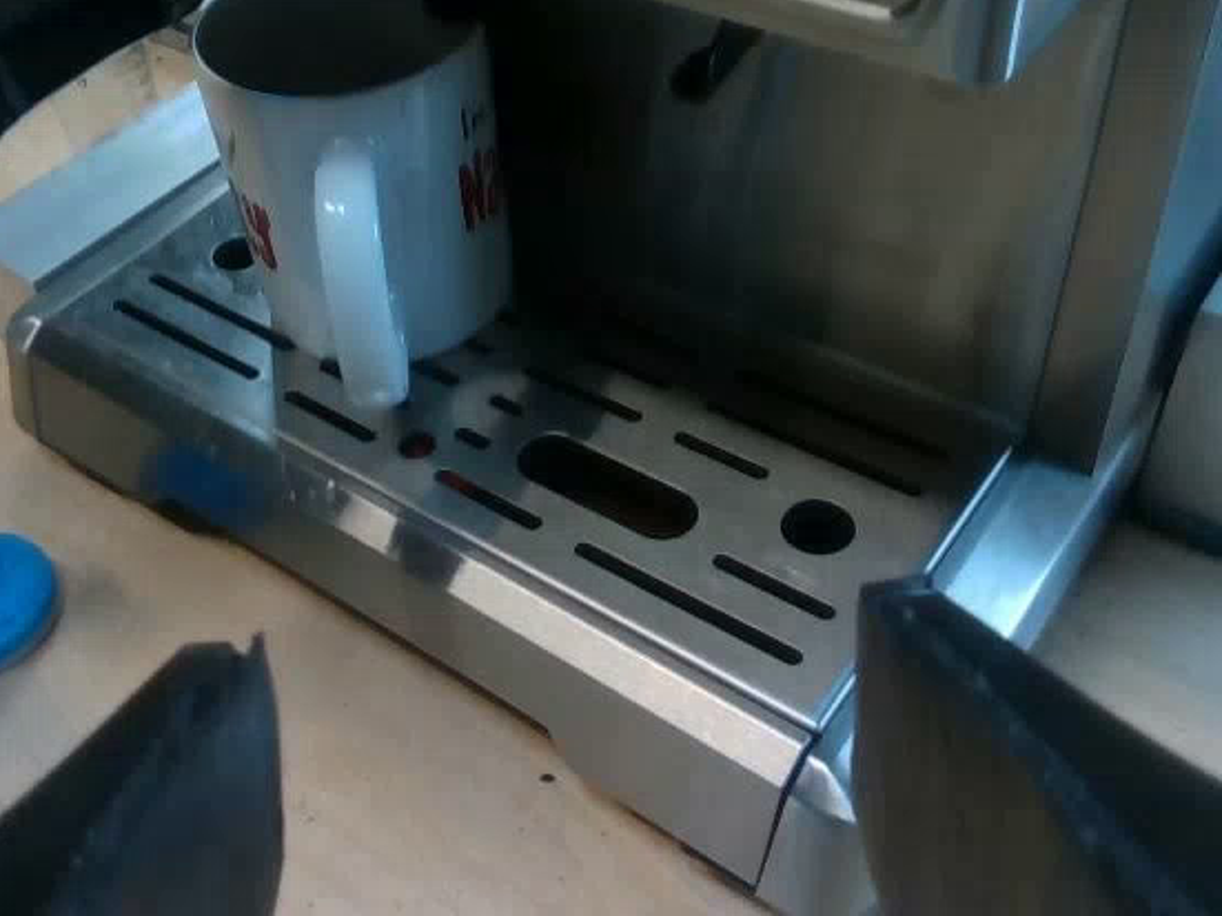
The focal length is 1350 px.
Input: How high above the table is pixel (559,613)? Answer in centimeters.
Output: 5.6 cm
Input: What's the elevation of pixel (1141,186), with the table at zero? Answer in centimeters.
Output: 13.8 cm
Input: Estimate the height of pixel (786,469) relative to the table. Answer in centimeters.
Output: 5.8 cm
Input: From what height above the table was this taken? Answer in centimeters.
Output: 33.3 cm
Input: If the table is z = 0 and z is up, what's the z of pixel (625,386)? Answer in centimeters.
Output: 5.7 cm
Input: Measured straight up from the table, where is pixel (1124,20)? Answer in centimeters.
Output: 17.6 cm
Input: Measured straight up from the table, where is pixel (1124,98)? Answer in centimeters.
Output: 15.8 cm
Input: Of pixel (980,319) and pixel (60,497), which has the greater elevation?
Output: Pixel (980,319)
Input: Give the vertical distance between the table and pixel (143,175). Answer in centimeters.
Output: 5.3 cm
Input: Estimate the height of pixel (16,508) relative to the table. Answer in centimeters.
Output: 0.0 cm
